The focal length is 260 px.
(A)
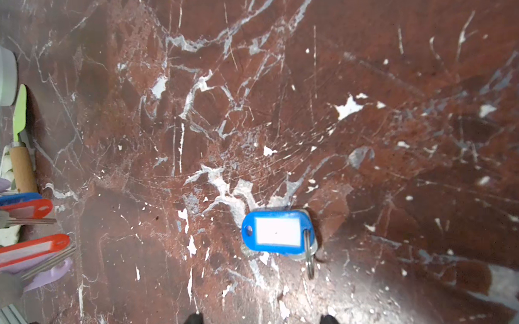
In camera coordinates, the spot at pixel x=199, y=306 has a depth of 7.4 in.
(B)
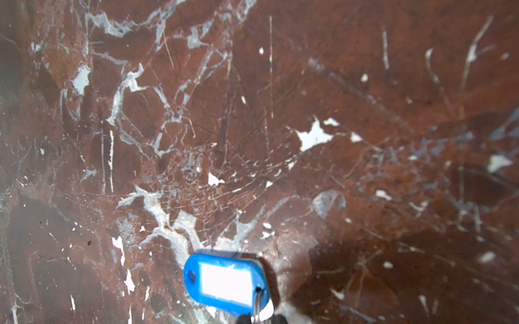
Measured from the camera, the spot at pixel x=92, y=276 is 7.1 in away.
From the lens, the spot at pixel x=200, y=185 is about 4.9 in away.
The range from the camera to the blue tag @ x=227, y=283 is 4.5 in.
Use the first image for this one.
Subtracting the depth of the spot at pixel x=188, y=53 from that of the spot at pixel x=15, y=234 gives 9.1 in.
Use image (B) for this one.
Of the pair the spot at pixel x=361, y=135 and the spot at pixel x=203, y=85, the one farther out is the spot at pixel x=203, y=85.
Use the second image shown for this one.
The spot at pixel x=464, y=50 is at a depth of 2.9 in.
